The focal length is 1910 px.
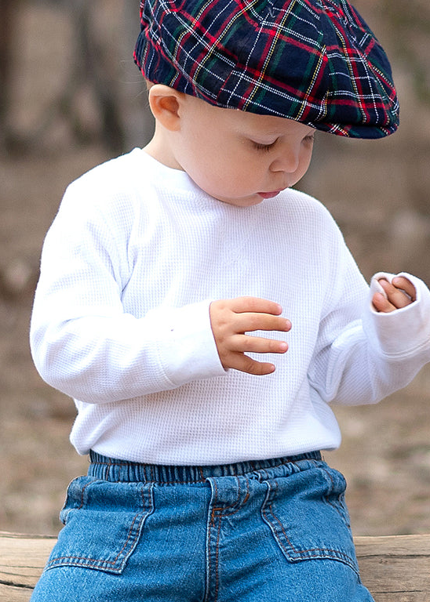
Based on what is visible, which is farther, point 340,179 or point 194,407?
point 340,179

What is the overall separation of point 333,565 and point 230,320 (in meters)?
0.44

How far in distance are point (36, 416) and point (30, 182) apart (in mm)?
8453

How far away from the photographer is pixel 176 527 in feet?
9.82

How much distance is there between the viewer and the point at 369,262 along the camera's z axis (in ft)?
36.1

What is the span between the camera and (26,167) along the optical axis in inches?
700

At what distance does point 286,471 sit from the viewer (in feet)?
10.3

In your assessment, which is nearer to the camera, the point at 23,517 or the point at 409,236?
the point at 23,517

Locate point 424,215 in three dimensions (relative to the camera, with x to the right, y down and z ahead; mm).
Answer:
(1417, -582, 12902)

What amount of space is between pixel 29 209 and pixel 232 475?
450 inches

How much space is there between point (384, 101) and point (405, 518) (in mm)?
3606

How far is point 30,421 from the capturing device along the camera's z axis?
8049mm

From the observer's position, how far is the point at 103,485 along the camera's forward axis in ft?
10.2

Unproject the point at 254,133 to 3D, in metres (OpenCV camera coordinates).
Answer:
(0.06, -0.26, 2.90)

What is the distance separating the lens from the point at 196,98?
298cm

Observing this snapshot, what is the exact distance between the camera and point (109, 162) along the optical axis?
3.34 m

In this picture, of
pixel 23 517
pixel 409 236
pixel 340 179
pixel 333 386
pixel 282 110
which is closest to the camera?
pixel 282 110

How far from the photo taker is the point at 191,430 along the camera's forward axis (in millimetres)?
3093

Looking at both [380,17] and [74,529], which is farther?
[380,17]

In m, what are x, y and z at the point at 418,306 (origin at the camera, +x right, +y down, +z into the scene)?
(0.33, 0.01, 3.10)

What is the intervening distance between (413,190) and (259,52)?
36.9ft

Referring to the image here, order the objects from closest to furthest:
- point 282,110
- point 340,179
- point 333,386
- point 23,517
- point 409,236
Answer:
point 282,110, point 333,386, point 23,517, point 409,236, point 340,179

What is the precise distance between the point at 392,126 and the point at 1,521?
12.3 ft
